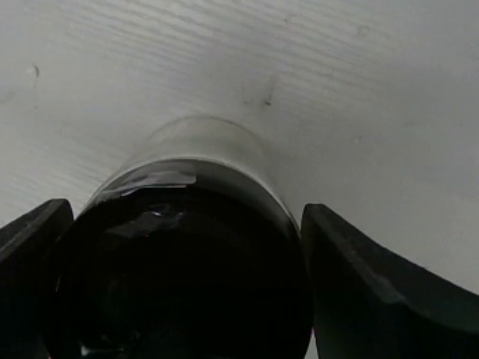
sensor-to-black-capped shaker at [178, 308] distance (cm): 10.4
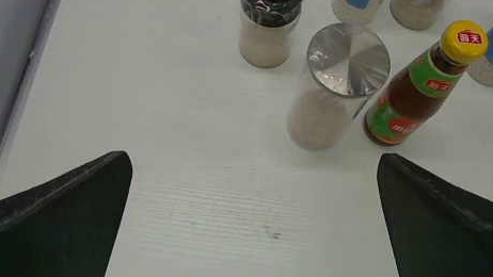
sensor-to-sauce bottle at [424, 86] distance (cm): 34.9
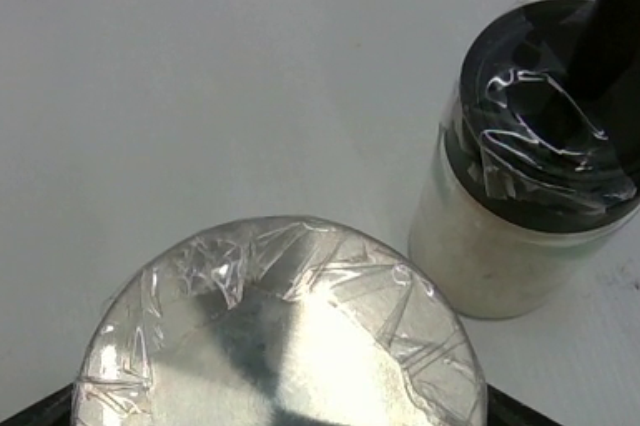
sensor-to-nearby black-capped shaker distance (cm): 16.0
